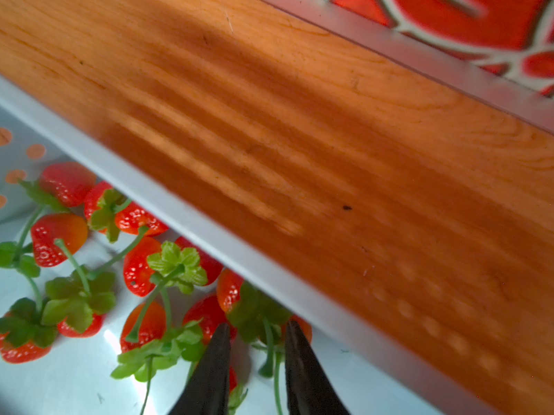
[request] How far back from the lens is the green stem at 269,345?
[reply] Approximately 10.7 cm.
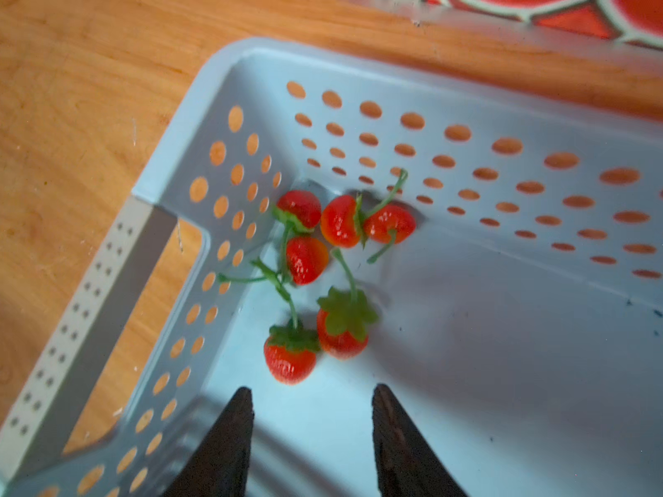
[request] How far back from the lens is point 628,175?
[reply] Approximately 9.3 cm.
